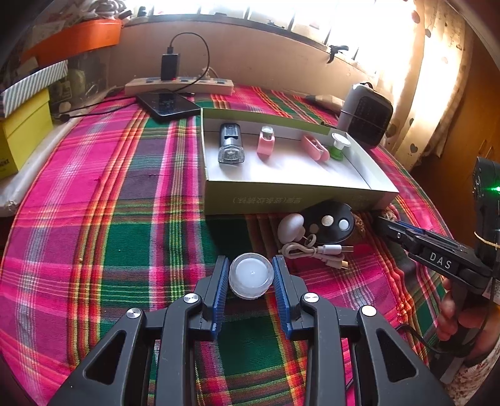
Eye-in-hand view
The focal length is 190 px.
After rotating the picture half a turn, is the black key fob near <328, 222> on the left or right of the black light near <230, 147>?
Left.
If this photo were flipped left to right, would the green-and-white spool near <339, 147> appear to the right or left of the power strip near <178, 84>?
Left.
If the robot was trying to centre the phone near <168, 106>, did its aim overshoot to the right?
Yes.
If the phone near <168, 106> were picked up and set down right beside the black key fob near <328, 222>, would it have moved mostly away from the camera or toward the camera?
Toward the camera.
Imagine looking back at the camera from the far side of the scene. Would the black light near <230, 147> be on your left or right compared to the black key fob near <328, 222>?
Right.
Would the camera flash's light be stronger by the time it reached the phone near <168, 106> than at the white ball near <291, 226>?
No.
